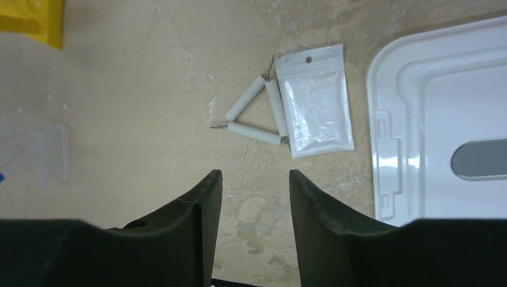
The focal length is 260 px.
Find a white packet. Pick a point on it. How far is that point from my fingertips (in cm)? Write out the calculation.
Where the fingertips would meet: pixel (255, 174), depth ≈ 15.0 cm
White packet: pixel (310, 70), depth ≈ 23.1 cm
Ahead = object depth − fingertip depth = 23.1 − 15.0 = 8.1 cm
Right of the fingertips ≈ 4.8 cm
Down from the fingertips ≈ -8.4 cm
Distance = √(ahead² + right² + down²) = √(8.1² + 4.8² + (-8.4)²) = 12.6 cm
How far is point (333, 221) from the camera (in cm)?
7.5
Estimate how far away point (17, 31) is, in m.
0.254
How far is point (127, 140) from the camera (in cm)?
30.4
